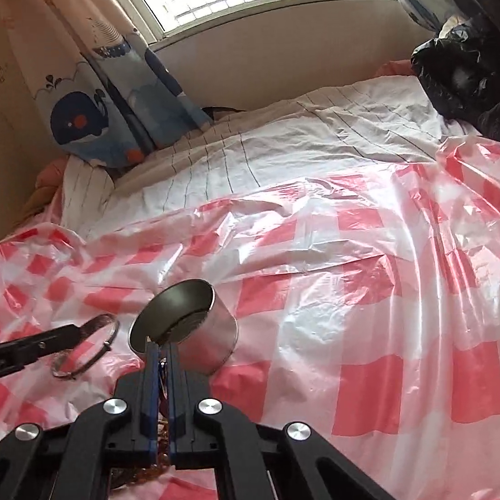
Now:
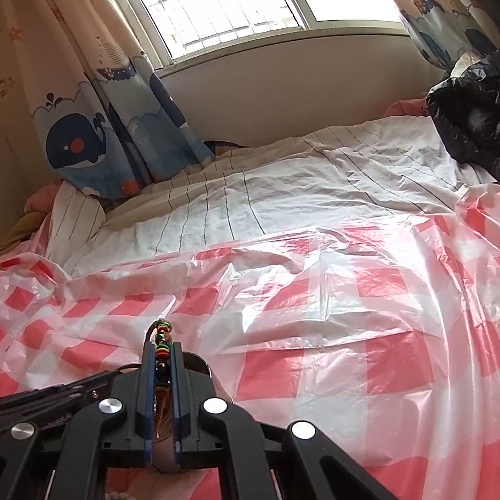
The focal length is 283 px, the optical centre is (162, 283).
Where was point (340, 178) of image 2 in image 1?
[330, 134]
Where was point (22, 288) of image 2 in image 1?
[41, 256]
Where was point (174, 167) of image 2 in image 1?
[174, 134]
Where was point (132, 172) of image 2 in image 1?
[135, 141]
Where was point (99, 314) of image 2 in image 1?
[116, 266]
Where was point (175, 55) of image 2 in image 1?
[167, 28]
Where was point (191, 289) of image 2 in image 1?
[196, 236]
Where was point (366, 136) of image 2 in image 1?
[356, 95]
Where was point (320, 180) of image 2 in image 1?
[312, 137]
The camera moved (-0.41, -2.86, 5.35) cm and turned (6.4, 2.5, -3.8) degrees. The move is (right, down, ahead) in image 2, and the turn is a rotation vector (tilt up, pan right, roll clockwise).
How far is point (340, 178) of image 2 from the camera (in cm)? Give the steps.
In image 1: (330, 134)
Lens distortion: too large to triangulate
Depth ≈ 49.9 cm
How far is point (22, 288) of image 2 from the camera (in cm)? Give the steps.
In image 1: (41, 256)
Lens distortion: too large to triangulate
Depth ≈ 58.3 cm
